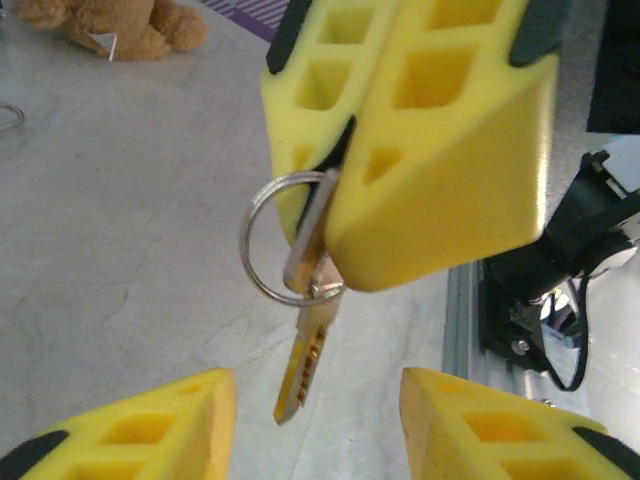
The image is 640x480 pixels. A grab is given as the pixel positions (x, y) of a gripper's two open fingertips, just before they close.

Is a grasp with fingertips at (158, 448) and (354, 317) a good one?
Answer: Yes

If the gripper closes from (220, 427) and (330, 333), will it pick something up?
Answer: Yes

